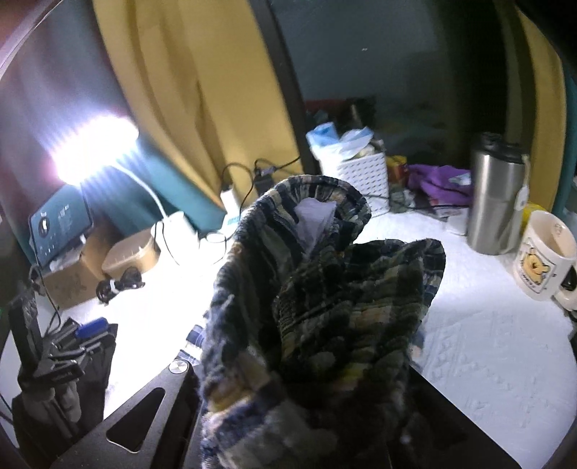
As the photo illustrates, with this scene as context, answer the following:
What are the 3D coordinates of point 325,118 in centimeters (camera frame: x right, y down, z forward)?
(7.8, -24.5, 36.9)

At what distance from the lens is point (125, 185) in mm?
385

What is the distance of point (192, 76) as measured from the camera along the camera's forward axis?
278 millimetres

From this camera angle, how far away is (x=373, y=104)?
1.171ft

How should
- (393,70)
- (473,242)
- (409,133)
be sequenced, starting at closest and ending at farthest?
1. (473,242)
2. (393,70)
3. (409,133)

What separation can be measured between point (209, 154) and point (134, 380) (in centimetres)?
42.5

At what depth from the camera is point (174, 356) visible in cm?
25.4

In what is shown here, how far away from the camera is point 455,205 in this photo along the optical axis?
0.950 feet

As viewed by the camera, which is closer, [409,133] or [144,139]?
[144,139]

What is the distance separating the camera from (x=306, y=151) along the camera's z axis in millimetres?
390

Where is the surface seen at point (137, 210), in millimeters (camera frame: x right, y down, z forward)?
(-348, -89, 441)

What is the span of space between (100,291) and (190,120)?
424mm

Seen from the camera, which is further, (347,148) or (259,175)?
(259,175)

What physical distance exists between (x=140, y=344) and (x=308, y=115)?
490 millimetres

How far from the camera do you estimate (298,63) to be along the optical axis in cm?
30.7

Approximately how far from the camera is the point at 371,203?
0.346 m

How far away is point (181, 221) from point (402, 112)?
52.5 cm
